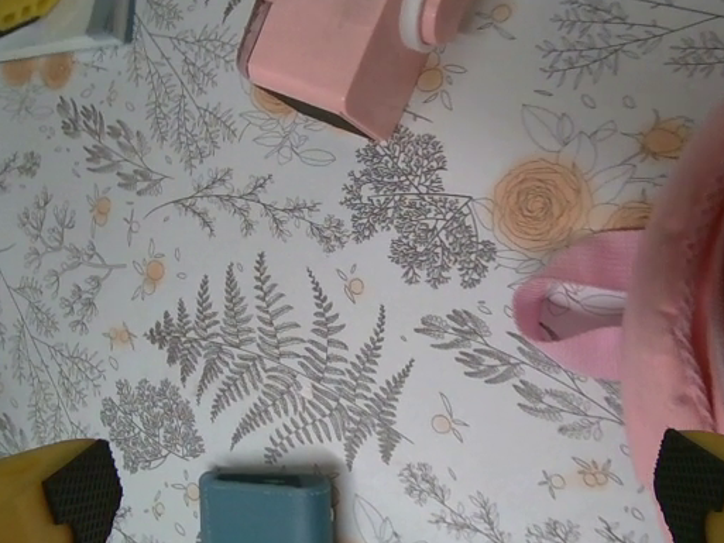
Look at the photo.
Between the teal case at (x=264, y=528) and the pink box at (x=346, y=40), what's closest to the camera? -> Looks like the pink box.
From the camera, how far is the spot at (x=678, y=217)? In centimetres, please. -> It's about 16.2 cm away.
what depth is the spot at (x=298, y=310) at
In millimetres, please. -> It's 276 mm away.
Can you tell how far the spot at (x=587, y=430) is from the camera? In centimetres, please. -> 21.9 cm from the camera.
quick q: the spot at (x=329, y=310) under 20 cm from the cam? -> No.
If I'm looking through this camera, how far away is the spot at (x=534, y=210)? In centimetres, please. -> Close to 23.1 cm.
